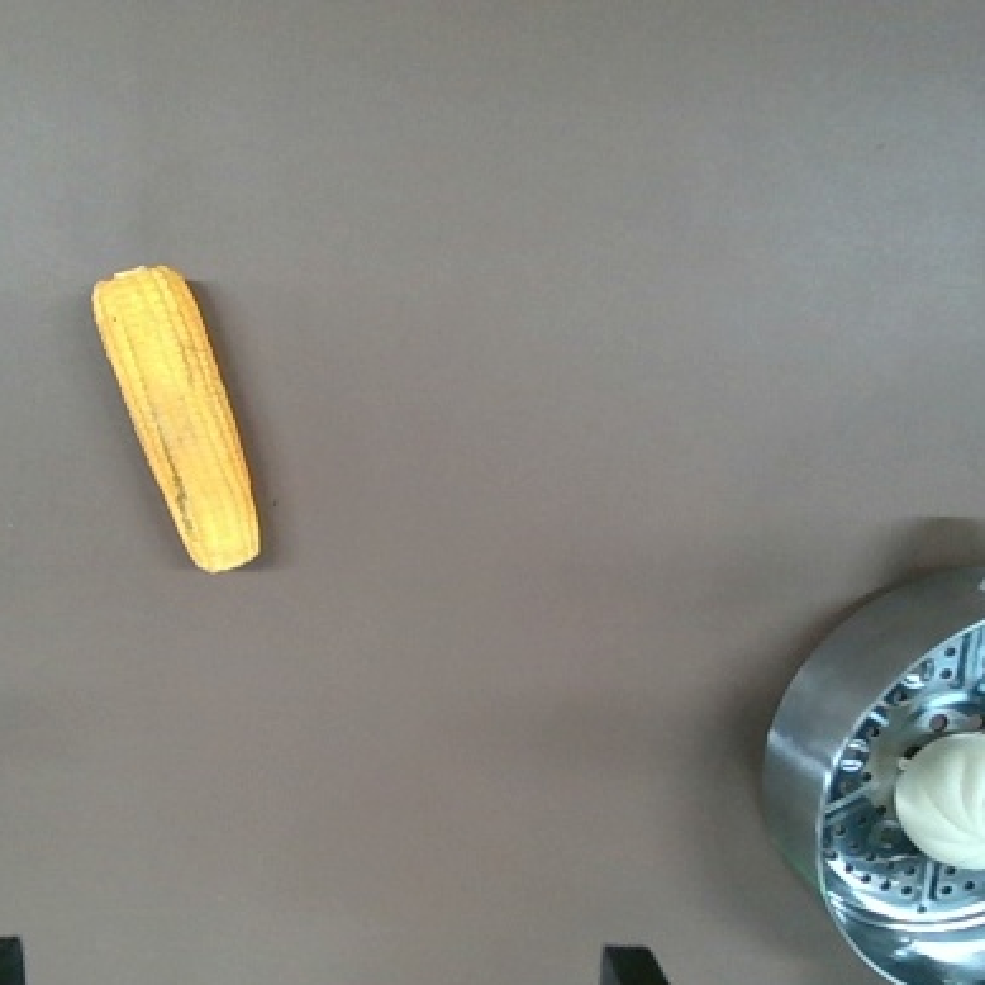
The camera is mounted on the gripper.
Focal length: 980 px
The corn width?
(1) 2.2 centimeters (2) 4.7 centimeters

2

